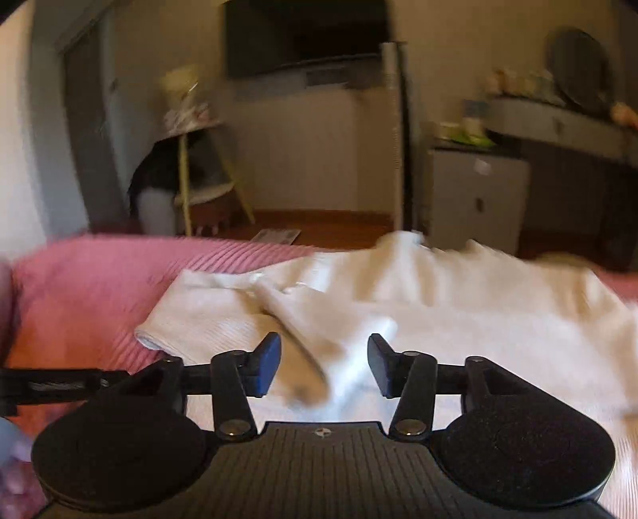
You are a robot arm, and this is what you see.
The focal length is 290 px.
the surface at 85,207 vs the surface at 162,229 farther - the surface at 85,207
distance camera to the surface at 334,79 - 1.42 m
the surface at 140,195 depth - 1.64 m
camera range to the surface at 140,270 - 0.44 m
